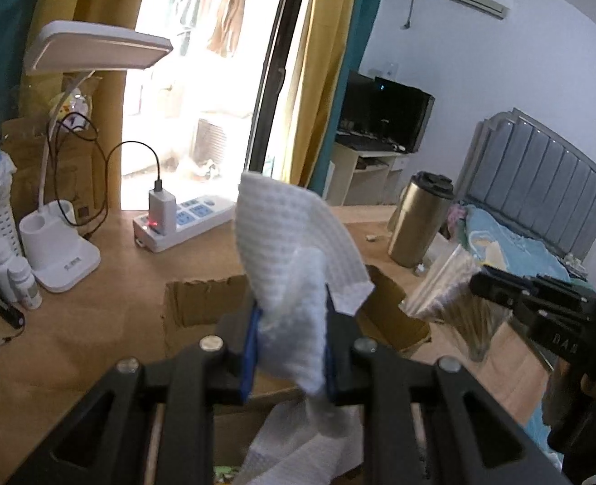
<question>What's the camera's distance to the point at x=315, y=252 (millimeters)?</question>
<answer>about 115 millimeters</answer>
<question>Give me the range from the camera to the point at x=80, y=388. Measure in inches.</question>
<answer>about 7.0 inches</answer>
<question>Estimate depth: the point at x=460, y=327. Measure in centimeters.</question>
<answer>about 19.8 centimeters</answer>
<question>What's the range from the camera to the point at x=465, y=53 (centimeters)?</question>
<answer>about 147.3 centimeters</answer>
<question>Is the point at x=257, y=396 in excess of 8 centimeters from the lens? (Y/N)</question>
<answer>Y</answer>
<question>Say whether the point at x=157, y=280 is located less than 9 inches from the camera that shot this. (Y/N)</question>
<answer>N</answer>
